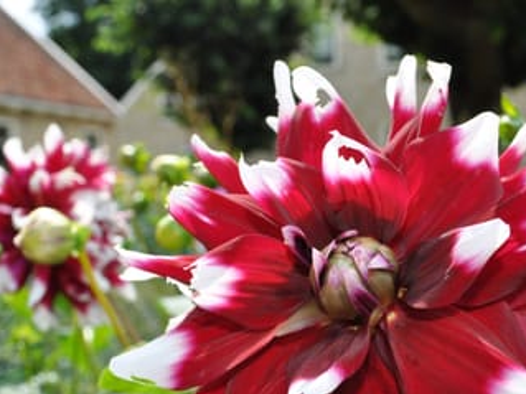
Straight-line distance, the dahlia flower center located at (x=355, y=279) to point (x=381, y=304)? Use m.
roughly 0.02 metres
i need the depth for the red petal located at (x=470, y=375)
Use m.
Depth: 0.52 metres.
Looking at this photo, what's the depth of the dahlia flower center? Use m.
It's 0.53 metres away.
Check whether the distance from the camera to point (x=447, y=147) is below 0.3 metres.
no
Taking depth into account, what's the distance between the red petal located at (x=470, y=375) and point (x=226, y=239)? Use m.
approx 0.11 metres
